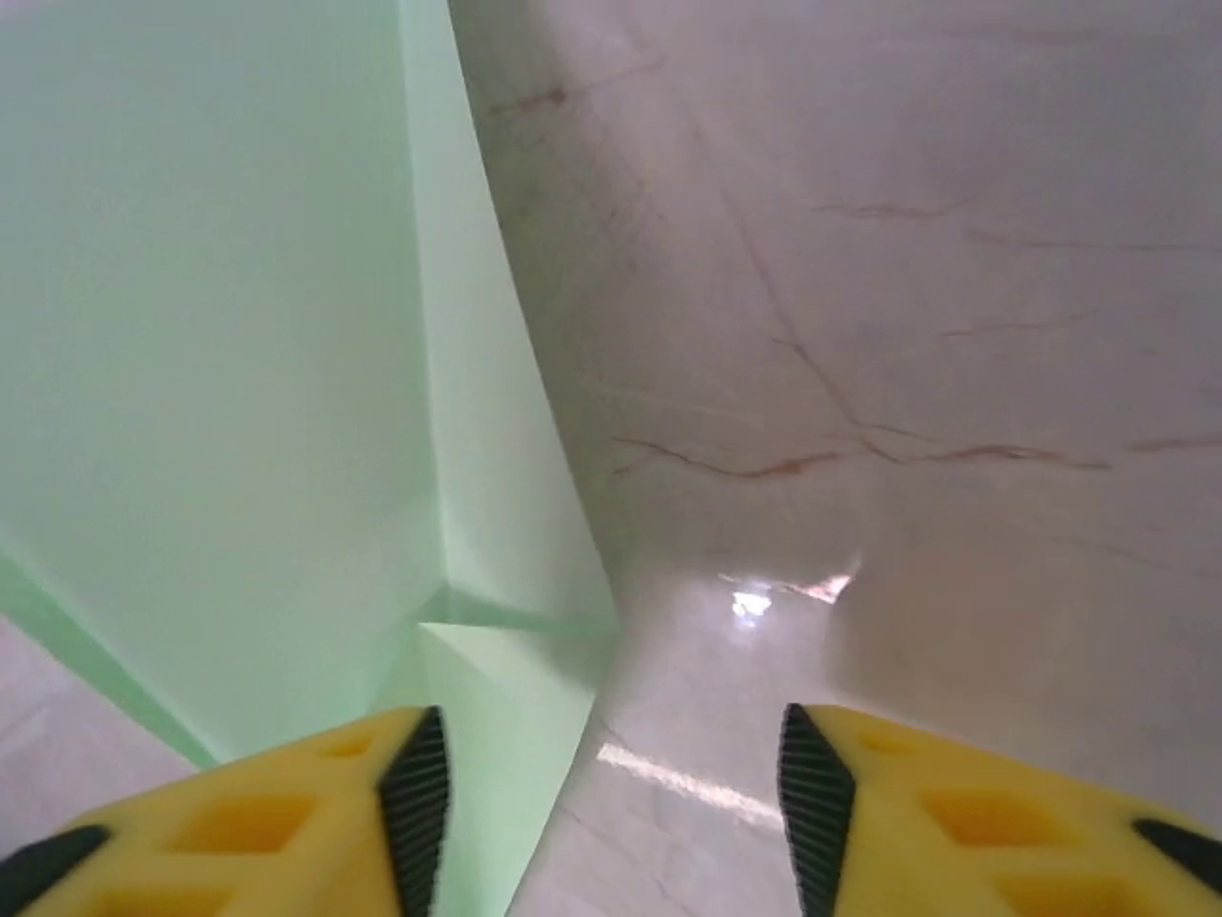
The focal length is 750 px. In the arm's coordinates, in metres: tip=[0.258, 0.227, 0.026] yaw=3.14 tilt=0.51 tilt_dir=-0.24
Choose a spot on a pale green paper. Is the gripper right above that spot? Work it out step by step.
Pale green paper: at (281, 453)
Going straight down, the gripper lands at: (684, 652)
Gap right in the picture: about -0.064 m
Gap up in the picture: about 0.026 m
Picture right, in the arm's axes = (cos(yaw), sin(yaw)) = (cos(3.14), sin(3.14)) = (-1.000, 0.002)
Picture up, in the arm's axes = (-sin(yaw), cos(yaw)) = (-0.002, -1.000)
Move = gap right * picture right + gap up * picture up = -0.064 * (-1.000, 0.002) + 0.026 * (-0.002, -1.000) = (0.064, -0.026) m
Target = tip + move = (0.258, 0.227) + (0.064, -0.026) = (0.322, 0.201) m
Length of the move = sqrt(0.064^2 + (-0.026)^2) = 0.069 m
Lined up (within 0.02 m)? 0.069 >= 0.02, so no
